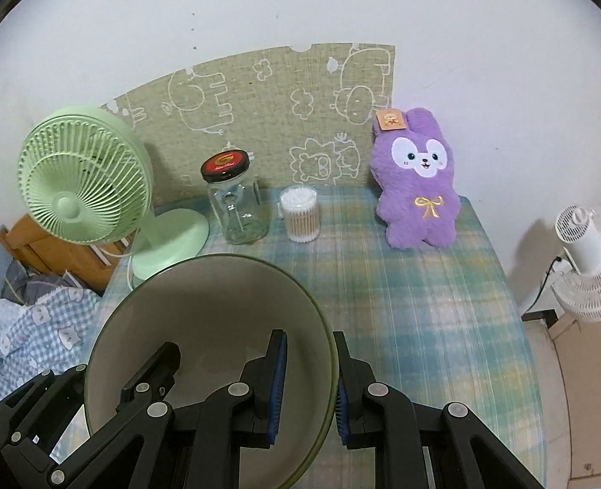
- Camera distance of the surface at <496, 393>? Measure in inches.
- 8.4 inches
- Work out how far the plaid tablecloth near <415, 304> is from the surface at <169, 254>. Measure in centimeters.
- 39.3 centimeters
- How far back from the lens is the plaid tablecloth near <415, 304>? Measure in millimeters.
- 317 millimeters
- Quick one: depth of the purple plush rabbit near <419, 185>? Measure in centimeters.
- 33.9 centimeters
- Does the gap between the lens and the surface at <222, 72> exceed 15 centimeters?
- yes
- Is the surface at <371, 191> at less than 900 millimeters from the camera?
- yes
